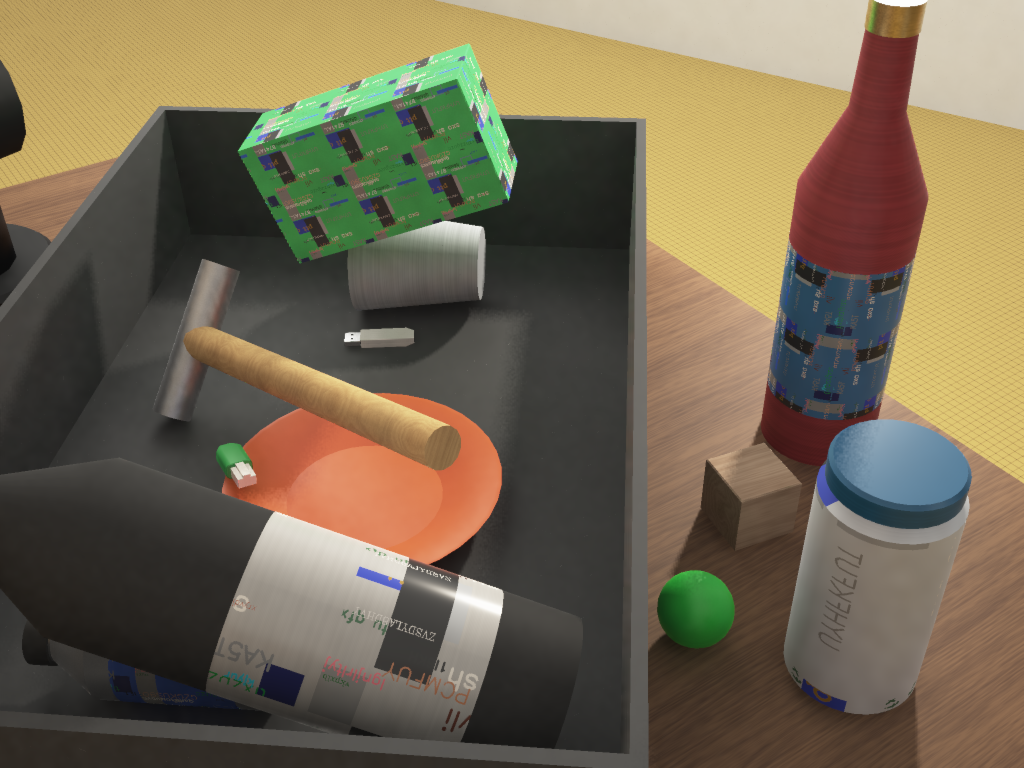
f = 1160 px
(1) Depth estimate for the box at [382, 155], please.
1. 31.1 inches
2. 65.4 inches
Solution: 1. 31.1 inches
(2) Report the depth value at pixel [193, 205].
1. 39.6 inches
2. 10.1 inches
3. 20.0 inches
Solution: 1. 39.6 inches
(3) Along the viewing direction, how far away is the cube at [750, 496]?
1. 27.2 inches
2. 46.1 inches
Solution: 1. 27.2 inches
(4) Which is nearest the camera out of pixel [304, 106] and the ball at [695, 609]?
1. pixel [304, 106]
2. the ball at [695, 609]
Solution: 2. the ball at [695, 609]
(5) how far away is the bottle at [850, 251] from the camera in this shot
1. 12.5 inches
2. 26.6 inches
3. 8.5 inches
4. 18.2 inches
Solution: 2. 26.6 inches
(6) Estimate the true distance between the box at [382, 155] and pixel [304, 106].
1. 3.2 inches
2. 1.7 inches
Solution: 1. 3.2 inches
